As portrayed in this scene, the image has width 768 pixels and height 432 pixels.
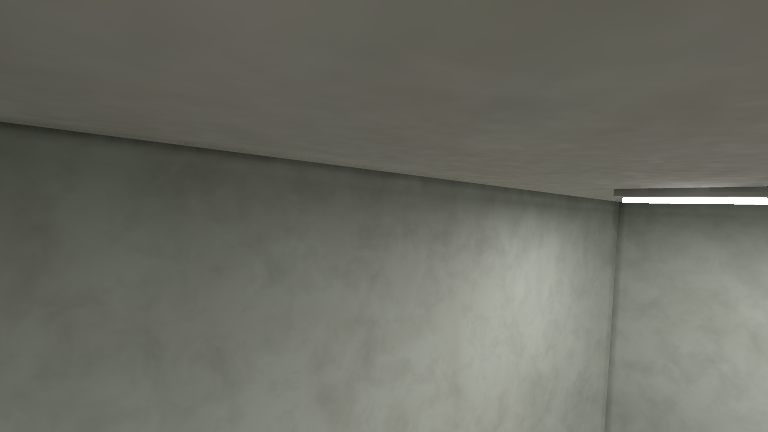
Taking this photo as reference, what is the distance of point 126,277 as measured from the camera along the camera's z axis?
1.132 meters

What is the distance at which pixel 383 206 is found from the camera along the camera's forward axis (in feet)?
5.339

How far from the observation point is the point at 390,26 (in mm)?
355

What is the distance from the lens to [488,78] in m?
0.473

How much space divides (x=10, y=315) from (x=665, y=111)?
58.98 inches

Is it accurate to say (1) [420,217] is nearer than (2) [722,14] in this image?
No

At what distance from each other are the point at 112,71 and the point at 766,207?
2.948 metres

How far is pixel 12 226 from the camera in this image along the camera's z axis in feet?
3.251

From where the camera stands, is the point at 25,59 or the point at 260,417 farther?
the point at 260,417

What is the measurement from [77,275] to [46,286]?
70 millimetres

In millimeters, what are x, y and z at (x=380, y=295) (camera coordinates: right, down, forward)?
(-15, 337, 1638)

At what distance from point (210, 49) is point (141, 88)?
9.89 inches

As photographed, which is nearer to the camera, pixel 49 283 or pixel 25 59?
pixel 25 59

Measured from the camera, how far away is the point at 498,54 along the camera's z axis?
0.402 meters

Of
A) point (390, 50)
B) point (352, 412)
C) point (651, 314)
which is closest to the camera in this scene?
point (390, 50)

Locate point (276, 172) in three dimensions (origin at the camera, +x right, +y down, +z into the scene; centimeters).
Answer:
(-38.1, -15.4, 136.7)

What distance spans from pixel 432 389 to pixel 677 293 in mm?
1774

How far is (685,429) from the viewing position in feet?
7.810

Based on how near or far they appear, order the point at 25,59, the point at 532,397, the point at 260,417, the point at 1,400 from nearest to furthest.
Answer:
the point at 25,59 → the point at 1,400 → the point at 260,417 → the point at 532,397

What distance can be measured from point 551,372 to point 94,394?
7.517ft

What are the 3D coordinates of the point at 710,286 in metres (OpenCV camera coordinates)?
(1.953, 0.422, 2.310)

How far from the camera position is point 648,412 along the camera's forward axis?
8.363 feet

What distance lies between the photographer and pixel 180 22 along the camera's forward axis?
372 millimetres
